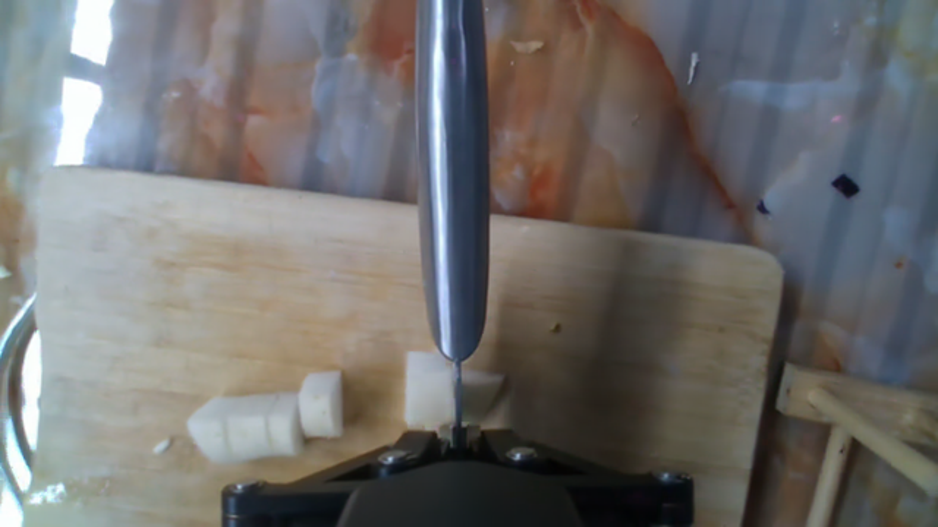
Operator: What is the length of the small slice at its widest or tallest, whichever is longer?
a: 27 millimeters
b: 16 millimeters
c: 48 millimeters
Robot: a
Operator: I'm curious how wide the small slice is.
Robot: 18 millimeters.
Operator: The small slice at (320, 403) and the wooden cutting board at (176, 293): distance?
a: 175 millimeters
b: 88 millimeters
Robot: b
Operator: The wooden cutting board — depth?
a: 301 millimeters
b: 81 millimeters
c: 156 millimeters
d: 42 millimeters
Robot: a
